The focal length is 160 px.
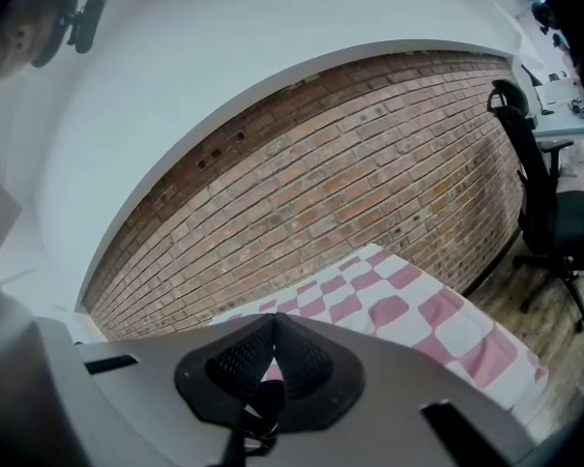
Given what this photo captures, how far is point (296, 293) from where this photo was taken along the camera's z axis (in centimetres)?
56.1

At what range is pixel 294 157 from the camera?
0.55m

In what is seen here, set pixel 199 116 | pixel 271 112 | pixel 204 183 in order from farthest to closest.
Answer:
pixel 204 183, pixel 271 112, pixel 199 116

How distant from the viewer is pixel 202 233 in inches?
23.74

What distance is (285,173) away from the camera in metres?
0.56

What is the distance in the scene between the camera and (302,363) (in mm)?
65

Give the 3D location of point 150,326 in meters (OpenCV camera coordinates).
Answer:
(-0.970, 0.648, 0.738)

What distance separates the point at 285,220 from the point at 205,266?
415mm

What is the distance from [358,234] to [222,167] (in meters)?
0.59

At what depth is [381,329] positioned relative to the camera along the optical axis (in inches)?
10.28

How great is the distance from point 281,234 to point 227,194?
0.866 feet

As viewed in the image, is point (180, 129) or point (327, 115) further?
point (327, 115)

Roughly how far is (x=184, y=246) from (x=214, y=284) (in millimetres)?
221

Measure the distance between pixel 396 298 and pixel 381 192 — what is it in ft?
1.36

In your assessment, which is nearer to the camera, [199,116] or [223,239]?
[199,116]

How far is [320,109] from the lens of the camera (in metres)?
0.51

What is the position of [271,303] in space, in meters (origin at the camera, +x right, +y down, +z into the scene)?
(-0.076, 0.274, 0.572)

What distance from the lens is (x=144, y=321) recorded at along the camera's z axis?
733mm

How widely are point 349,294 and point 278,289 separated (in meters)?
0.33

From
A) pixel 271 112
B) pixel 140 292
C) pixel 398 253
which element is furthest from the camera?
pixel 140 292

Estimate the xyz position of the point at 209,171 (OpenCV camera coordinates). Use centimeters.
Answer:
(-32.4, -25.1, 55.3)

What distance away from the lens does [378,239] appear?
1.964ft

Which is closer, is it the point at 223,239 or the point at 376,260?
the point at 376,260
